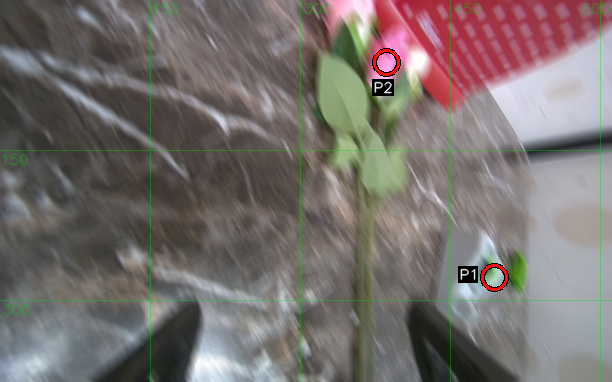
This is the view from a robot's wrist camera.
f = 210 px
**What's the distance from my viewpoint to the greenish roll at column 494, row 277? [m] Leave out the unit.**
0.286

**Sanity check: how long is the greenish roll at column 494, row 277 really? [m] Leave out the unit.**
0.045

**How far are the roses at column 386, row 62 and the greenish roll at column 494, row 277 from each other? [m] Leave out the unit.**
0.296

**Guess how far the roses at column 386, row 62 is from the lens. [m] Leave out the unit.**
0.213

